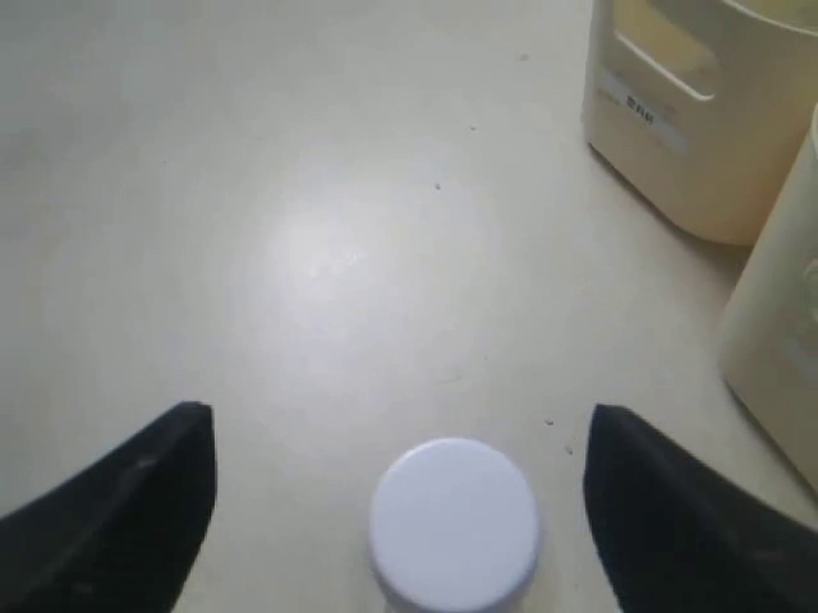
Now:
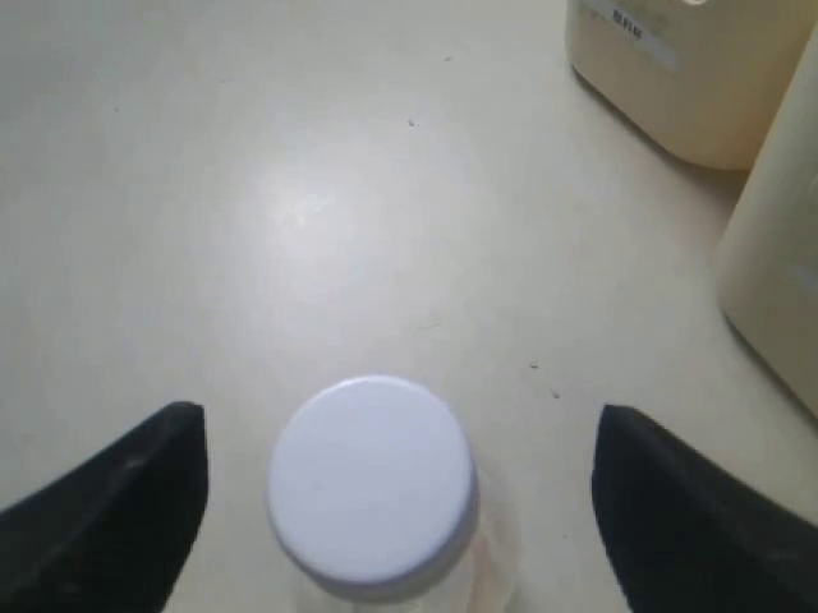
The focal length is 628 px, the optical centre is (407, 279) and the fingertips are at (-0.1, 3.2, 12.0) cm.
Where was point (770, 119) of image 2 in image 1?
[771, 202]
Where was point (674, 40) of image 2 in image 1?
[684, 128]
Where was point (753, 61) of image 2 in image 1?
[756, 151]
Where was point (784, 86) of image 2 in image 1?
[784, 173]
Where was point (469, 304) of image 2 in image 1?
[488, 360]
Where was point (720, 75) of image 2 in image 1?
[725, 162]
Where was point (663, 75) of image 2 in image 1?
[674, 158]
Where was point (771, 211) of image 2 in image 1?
[770, 291]
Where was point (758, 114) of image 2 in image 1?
[761, 197]
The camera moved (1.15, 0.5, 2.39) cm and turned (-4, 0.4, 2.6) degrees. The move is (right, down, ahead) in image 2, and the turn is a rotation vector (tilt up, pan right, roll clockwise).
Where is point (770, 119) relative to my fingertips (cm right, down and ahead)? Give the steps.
Same point in image 1: (771, 202)
Lens distortion: small
Corrected for the turn = (771, 202) rotated by (4, -0.4, -2.6) degrees = (765, 141)
Parallax in y = 141 - 119 = 22 px
Pixels from centre = 141 - 279 = -138 px
Depth = (focal length * move down - pixels from centre * move ahead) / parallax = (628 * 0.5 - (-138) * 2.39) / 22 = (314 - (-329.82)) / 22 = 643.82 / 22 = 29.3 cm
Right of the camera: about 16.7 cm
Down from the camera: about -7.4 cm
Offset = (right, down, depth) - fingertips = (16.7, -7.4, 29.3) - (-0.1, 3.2, 12.0) = (16.8, -10.6, 17.3) cm
If I closed now, would that point be between the fingertips? no
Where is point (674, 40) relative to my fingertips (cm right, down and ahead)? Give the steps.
Same point in image 1: (684, 128)
Lens distortion: small
Corrected for the turn = (684, 128) rotated by (4, -0.4, -2.6) degrees = (676, 69)
Parallax in y = 69 - 40 = 29 px
Pixels from centre = 69 - 279 = -210 px
Depth = (focal length * move down - pixels from centre * move ahead) / parallax = (628 * 0.5 - (-210) * 2.39) / 29 = (314 - (-501.9)) / 29 = 815.9 / 29 = 28.1 cm
Right of the camera: about 11.8 cm
Down from the camera: about -10.6 cm
Offset = (right, down, depth) - fingertips = (11.8, -10.6, 28.1) - (-0.1, 3.2, 12.0) = (11.9, -13.8, 16.1) cm
If I closed now, would that point be between the fingertips? no
